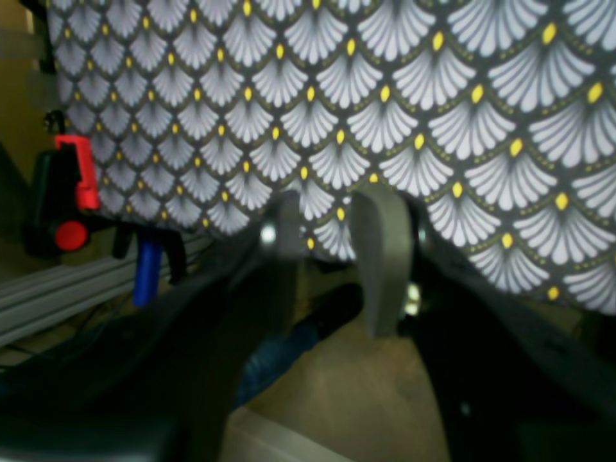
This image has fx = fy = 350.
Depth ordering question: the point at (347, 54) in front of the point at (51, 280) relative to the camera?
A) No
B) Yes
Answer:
B
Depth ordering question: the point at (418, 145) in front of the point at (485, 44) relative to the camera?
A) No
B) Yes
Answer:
A
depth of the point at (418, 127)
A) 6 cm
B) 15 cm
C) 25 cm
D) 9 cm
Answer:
B
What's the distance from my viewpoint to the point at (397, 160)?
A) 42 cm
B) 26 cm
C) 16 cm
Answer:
C
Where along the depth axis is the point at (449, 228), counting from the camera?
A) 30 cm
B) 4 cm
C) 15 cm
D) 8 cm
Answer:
C
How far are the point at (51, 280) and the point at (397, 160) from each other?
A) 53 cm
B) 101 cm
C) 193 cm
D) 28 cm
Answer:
A
